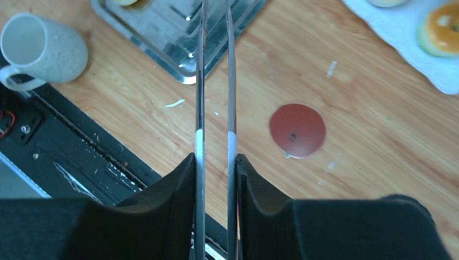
Q: Would a person facing the camera see the mug to the left of the red disc?
1. no
2. yes
A: 1.
Q: Camera's view: is leftward or rightward the way to push the red disc so it ends up touching the mug?
1. rightward
2. leftward
A: 2.
Q: Should the camera swing left or right to bring the shiny steel tray @ (158, 23) toward the centre of the view?
1. left
2. right
A: 1.
